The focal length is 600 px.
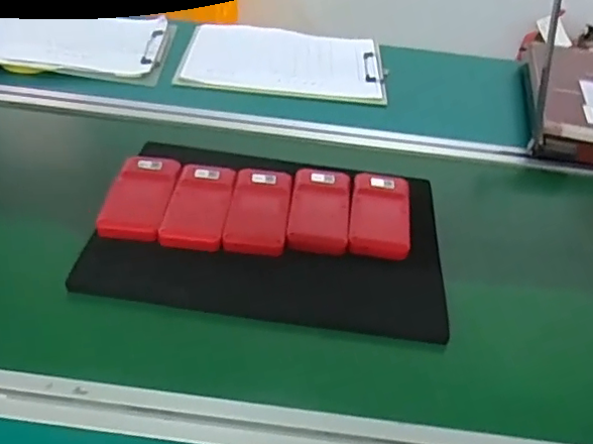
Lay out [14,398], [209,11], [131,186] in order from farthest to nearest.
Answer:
[209,11] → [131,186] → [14,398]

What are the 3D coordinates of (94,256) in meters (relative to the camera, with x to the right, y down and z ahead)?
(-0.190, 0.033, 0.564)

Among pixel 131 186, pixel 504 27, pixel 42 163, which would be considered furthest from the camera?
pixel 504 27

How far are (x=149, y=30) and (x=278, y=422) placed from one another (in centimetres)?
67.3

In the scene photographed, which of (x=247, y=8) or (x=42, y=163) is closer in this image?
(x=42, y=163)

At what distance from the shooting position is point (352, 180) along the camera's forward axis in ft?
2.178

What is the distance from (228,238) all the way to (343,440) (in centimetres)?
21.3

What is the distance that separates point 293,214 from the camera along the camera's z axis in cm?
61.2

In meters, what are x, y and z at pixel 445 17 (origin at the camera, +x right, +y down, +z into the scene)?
(0.505, -0.693, 2.036)

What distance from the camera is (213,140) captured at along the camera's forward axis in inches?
30.42

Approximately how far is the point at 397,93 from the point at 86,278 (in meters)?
0.522

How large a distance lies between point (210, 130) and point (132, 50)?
0.202 metres

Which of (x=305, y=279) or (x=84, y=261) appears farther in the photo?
(x=305, y=279)

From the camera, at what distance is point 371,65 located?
91.5cm

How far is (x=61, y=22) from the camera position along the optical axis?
2.964 feet

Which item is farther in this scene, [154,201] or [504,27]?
[504,27]

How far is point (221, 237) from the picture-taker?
57.6 cm

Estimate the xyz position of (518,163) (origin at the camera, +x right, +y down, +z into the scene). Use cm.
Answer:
(27.9, -7.3, 75.4)

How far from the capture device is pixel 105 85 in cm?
81.2

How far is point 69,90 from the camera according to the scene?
80.0 centimetres

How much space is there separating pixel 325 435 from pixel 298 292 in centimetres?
20.2

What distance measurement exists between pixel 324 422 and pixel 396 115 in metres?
0.498

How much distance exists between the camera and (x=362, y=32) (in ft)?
6.948
